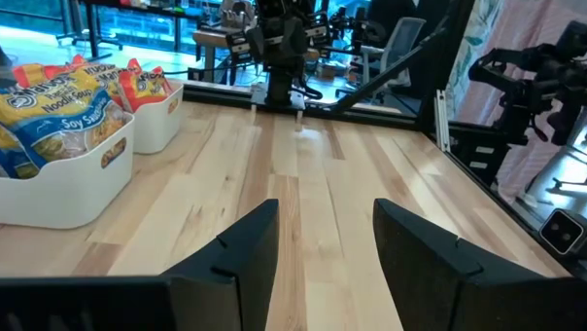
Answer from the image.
camera to the blue Maruchan packet at (62, 116) distance pls

From where the picture was taken, the blue Maruchan packet at (62, 116) is about 29.7cm away.

how far left or right do the fingers have to go to be in line with the blue Maruchan packet at (62, 116)

Measured sideways from the fingers, the position of the blue Maruchan packet at (62, 116) is 23.5cm left.

